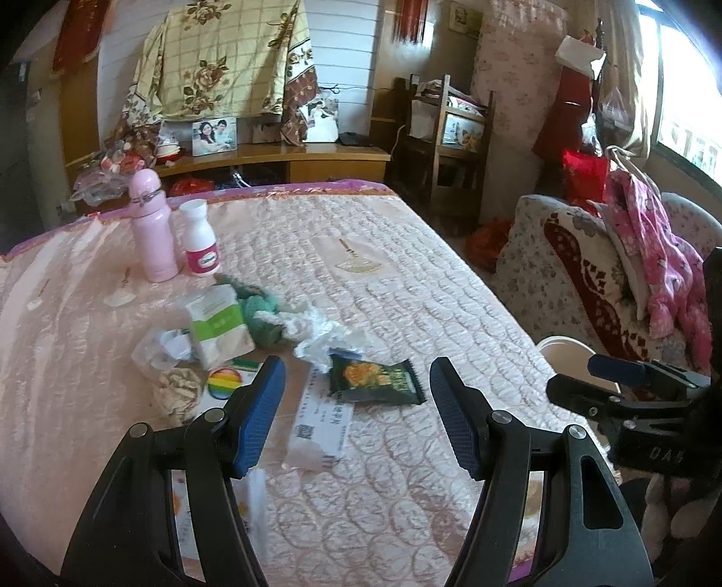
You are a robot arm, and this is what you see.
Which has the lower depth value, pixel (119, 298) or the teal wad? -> The closer one is the teal wad.
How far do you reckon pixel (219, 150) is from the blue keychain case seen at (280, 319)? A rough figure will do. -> I'd need a view that shows the blue keychain case, and this one doesn't.
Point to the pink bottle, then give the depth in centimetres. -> (151, 226), 29 centimetres
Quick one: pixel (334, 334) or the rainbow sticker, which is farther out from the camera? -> That's pixel (334, 334).
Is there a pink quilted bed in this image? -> yes
